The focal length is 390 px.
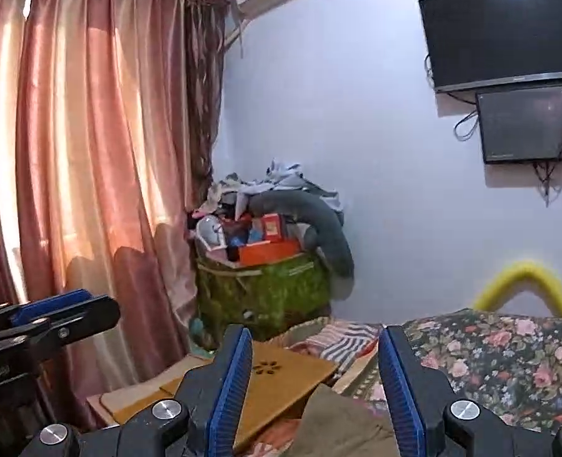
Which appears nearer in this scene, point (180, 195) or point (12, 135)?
point (12, 135)

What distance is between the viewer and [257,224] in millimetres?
1907

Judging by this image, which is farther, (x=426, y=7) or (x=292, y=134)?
(x=292, y=134)

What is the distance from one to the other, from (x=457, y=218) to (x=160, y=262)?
1.46 metres

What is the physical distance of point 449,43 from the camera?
135.1cm

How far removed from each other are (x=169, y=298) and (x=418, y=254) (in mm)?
1236

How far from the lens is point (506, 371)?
673mm

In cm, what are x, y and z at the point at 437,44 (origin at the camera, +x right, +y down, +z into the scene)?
(63.4, -77.5, 138.6)

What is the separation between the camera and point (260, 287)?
1.74 meters

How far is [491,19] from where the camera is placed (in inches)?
47.54

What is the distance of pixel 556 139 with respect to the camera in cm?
113.6

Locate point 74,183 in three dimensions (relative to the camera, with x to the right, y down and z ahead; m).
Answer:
(-0.967, -0.215, 1.612)

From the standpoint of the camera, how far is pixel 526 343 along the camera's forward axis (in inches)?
27.85

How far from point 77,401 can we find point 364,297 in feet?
4.89

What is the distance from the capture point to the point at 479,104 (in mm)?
1325

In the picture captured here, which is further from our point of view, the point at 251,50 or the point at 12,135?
the point at 251,50

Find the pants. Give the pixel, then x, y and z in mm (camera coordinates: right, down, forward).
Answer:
(355, 445), at (115, 352, 548)

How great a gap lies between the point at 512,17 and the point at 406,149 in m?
0.77
